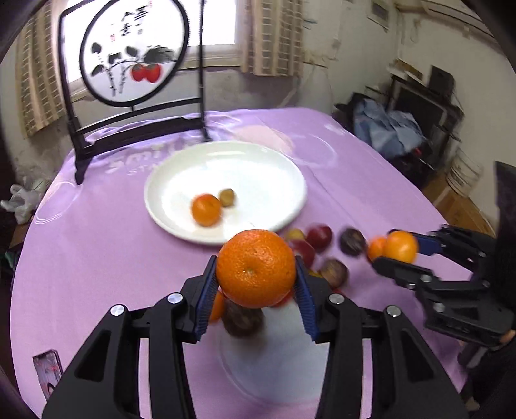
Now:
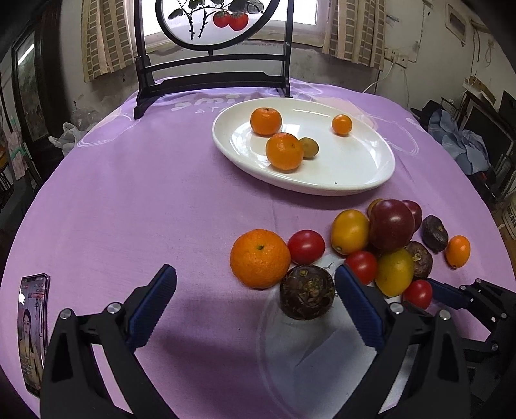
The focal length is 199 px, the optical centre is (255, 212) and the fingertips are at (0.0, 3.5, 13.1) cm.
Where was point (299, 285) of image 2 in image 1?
[234, 317]
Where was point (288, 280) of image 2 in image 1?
[228, 315]
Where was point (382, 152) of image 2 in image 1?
[293, 180]
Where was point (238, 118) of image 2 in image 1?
[165, 180]
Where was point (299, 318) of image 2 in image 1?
[242, 337]
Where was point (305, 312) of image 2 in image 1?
[244, 332]
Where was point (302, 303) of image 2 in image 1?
[240, 327]
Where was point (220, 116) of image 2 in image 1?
[149, 184]
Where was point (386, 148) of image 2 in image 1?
[297, 174]
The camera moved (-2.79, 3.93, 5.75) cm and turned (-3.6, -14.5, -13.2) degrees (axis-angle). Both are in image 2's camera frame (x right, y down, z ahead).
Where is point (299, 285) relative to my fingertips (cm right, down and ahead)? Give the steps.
In image 1: (234, 317)
Lens distortion: too large to triangulate
Estimated depth ~ 12.8 cm
Right of the camera ~ 3.1 cm
Down from the camera ~ 5.0 cm
Offset = (right, down, depth) - fingertips = (3.1, 5.0, 12.8) - (0.0, 3.5, 13.1) = (3.1, 1.5, -0.3) cm
Between the fingers? maybe
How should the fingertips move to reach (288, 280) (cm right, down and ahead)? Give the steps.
In image 1: (228, 315)
Lens distortion: too large to triangulate
Estimated depth ~ 13.2 cm
Right of the camera ~ 2.3 cm
Down from the camera ~ 4.8 cm
Offset = (right, down, depth) - fingertips = (2.3, 4.8, 13.2) - (0.0, 3.5, 13.1) = (2.3, 1.3, 0.1) cm
Between the fingers? maybe
